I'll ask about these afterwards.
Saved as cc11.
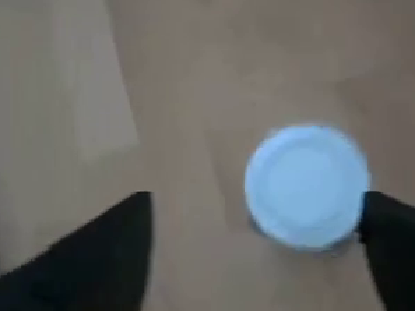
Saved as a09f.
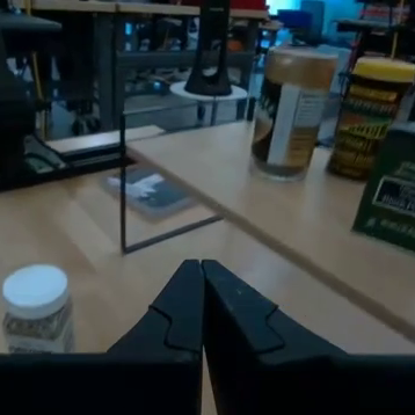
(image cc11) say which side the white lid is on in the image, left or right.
right
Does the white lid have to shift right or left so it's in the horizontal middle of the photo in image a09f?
right
